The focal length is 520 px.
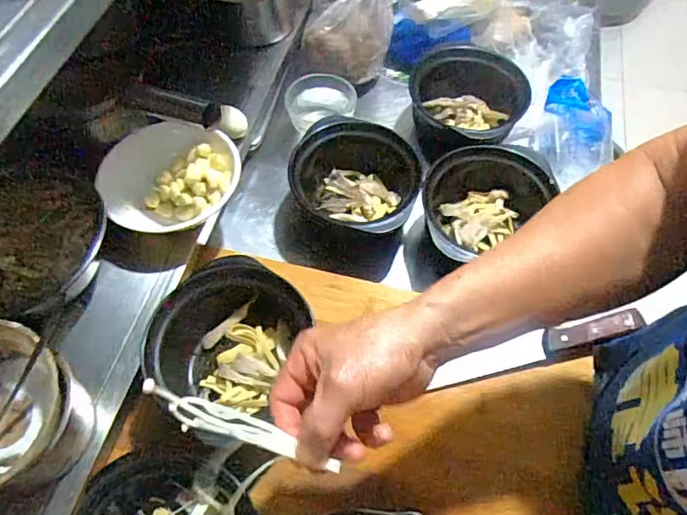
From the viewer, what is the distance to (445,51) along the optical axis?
2.504 ft

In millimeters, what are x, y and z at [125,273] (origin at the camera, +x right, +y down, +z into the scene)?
(-256, 18, 608)

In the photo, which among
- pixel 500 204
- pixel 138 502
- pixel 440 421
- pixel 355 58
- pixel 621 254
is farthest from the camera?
pixel 355 58

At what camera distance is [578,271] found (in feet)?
1.228

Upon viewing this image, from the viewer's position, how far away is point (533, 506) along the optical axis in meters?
0.513

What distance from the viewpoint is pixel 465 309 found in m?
0.370

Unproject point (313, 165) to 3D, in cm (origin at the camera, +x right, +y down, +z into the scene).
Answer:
(-4.1, -12.7, 71.6)

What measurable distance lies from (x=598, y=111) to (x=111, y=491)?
75.3 centimetres

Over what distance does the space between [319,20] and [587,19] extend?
0.404 m

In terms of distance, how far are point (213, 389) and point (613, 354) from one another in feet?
1.405

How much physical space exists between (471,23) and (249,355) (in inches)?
25.13

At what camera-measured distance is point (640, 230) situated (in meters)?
0.371

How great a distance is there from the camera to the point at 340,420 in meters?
0.344

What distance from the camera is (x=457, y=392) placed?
57.4cm

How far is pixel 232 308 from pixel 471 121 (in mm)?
460

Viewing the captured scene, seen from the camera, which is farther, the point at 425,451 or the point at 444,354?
the point at 425,451

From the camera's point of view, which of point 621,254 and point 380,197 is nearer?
point 621,254

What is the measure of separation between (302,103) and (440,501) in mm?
565

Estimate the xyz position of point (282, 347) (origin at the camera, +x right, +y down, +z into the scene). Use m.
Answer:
(-0.068, 0.100, 0.578)

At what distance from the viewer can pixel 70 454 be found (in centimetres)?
52.6

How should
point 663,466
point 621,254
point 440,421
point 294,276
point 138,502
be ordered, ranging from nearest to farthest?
point 663,466
point 621,254
point 138,502
point 440,421
point 294,276

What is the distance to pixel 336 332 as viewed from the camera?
37.5 centimetres

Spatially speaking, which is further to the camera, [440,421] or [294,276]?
[294,276]
